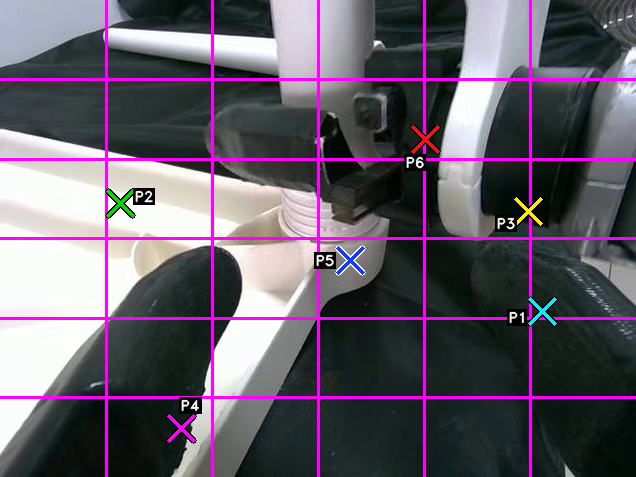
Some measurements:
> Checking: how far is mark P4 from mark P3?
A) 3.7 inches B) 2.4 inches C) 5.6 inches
A)
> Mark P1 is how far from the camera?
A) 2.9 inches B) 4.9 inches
A)
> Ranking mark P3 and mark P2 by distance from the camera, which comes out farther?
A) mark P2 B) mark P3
A)
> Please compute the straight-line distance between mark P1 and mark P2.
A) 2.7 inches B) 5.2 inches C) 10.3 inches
C)
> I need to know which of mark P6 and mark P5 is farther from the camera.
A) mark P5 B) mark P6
A)
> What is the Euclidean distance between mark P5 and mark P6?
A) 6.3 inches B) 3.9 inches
B)
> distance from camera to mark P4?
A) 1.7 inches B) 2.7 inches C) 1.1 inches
B)
